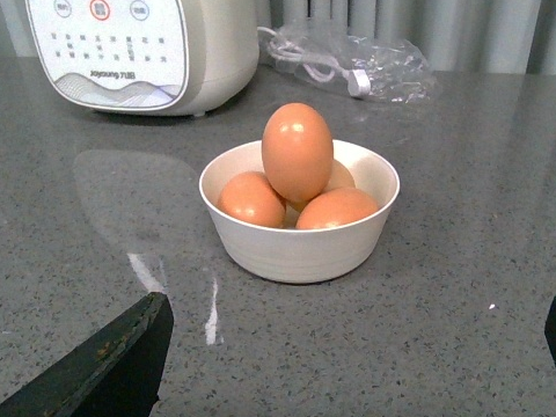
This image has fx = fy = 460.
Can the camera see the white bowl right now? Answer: yes
